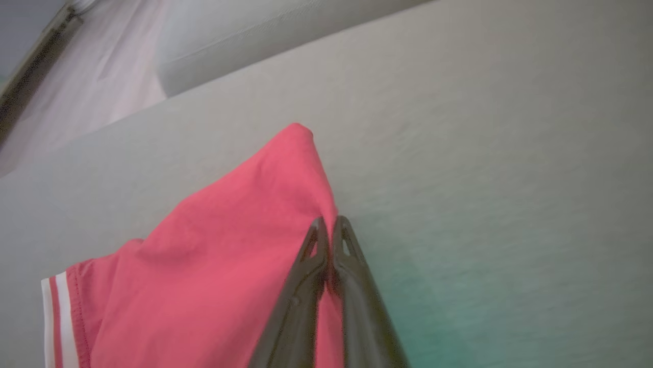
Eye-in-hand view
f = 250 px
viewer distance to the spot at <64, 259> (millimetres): 226
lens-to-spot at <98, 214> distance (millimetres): 236
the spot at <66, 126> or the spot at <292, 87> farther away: spot at <66, 126>
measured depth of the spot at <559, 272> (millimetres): 122
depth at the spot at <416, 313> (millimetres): 131
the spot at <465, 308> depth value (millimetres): 127
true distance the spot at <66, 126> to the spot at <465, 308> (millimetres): 1927
